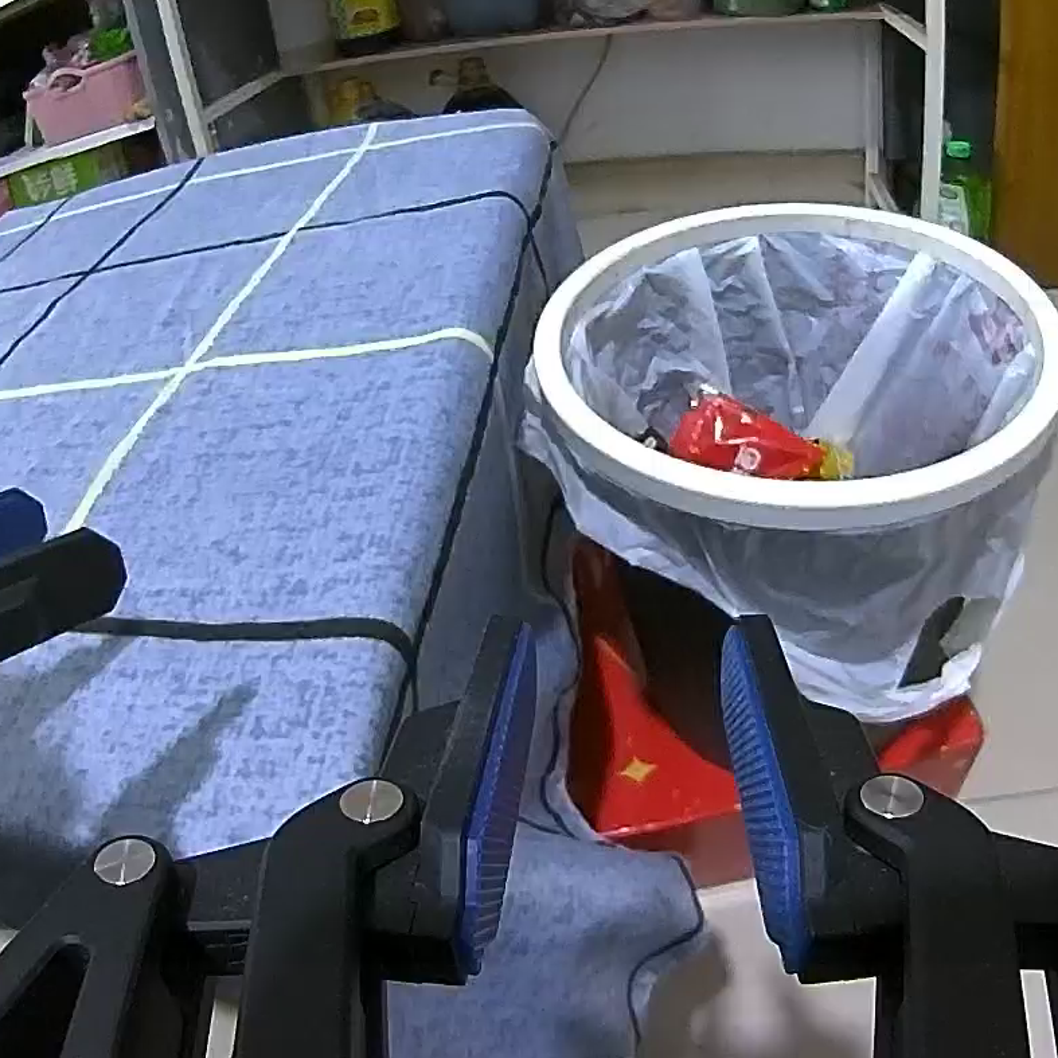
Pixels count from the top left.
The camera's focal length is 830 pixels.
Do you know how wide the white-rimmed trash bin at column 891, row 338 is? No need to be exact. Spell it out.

nine inches

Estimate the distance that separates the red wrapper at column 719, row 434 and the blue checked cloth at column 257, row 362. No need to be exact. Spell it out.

nine inches

